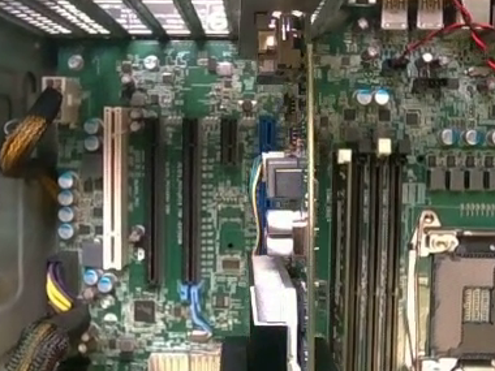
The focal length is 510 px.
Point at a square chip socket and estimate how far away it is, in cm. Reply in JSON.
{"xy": [480, 300], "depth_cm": 27.8}
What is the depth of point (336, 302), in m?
0.279
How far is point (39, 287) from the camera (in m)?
0.274
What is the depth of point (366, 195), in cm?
27.7
